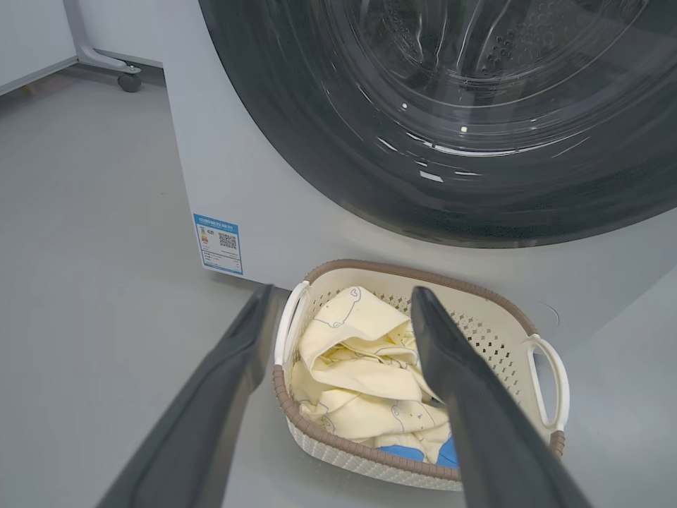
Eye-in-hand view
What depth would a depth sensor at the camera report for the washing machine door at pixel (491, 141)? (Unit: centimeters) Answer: 33.6
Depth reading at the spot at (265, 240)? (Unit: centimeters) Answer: 47.8
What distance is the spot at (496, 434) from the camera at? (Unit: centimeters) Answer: 6.4
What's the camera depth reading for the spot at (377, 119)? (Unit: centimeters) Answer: 33.6
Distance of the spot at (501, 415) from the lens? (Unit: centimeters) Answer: 6.6
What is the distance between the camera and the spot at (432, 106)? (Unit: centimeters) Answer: 34.6
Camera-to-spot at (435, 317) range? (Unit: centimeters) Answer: 9.1
